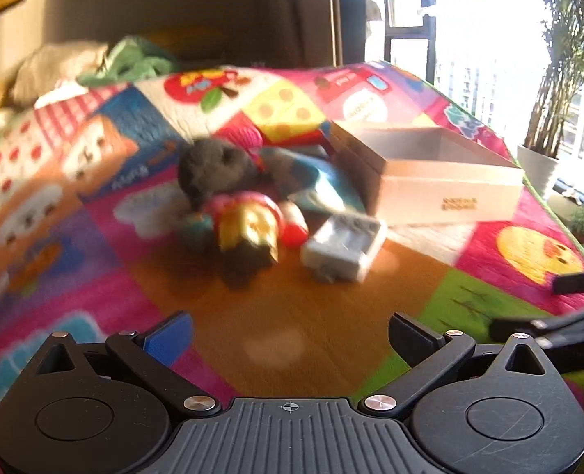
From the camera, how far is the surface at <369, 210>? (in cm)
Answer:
29.9 cm
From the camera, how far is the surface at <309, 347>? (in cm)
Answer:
17.5 cm
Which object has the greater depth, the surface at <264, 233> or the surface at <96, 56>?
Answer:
The surface at <96, 56>
